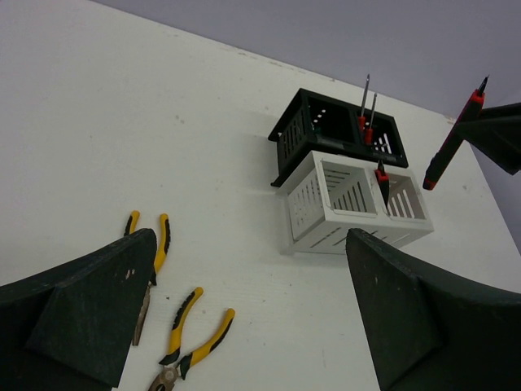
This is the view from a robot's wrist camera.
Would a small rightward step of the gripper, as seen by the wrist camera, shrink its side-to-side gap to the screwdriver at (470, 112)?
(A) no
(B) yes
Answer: (B)
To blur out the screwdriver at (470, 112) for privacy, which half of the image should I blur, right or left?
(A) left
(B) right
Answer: (B)
